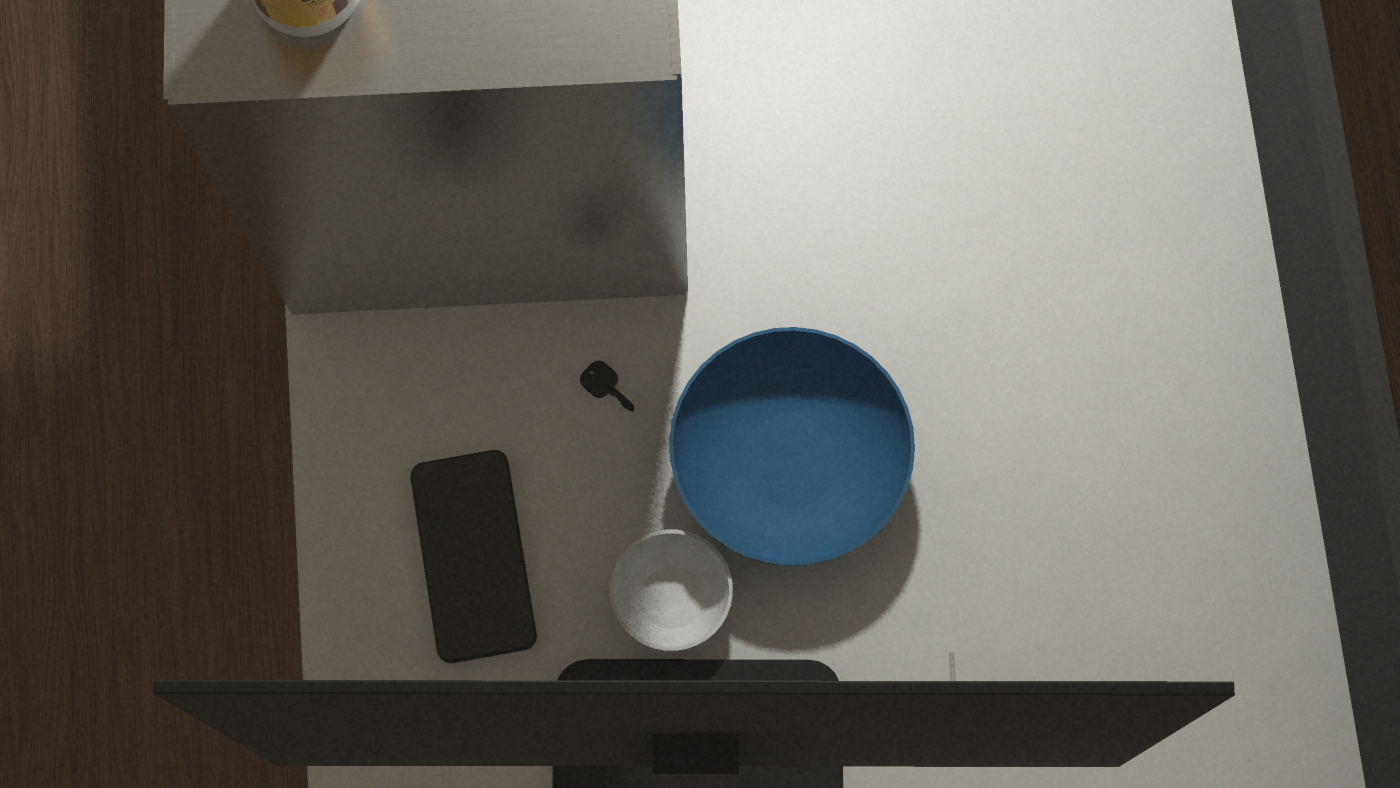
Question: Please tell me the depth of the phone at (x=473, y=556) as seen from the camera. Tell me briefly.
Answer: The camera is 1.76 m from the phone at (x=473, y=556).

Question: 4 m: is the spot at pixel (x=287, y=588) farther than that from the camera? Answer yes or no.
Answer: No.

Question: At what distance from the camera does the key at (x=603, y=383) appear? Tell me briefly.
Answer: Roughly 1.80 m from the viewpoint.

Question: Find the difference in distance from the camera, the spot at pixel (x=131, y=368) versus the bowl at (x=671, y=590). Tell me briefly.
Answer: The spot at pixel (x=131, y=368) is 0.69 m farther back.

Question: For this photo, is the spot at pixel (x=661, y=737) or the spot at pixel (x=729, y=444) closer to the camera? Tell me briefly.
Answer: It's the spot at pixel (x=661, y=737).

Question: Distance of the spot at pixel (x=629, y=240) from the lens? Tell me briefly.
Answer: About 1.69 m.

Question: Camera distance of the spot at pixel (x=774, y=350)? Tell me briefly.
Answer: Roughly 1.78 m.

